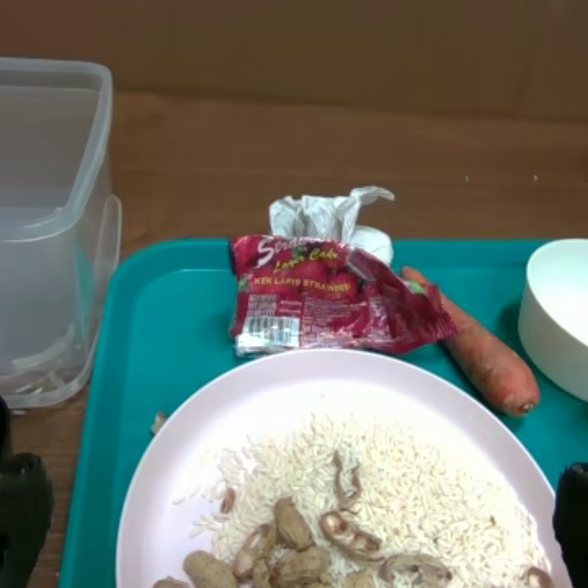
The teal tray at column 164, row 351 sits 219 millimeters from the gripper's fingertips.
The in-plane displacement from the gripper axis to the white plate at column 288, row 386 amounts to 9 millimeters to the left and 89 millimeters down.
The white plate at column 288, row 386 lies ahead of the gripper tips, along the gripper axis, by 152 millimeters.
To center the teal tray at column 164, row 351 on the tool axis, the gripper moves 80 millimeters to the left and 88 millimeters down.
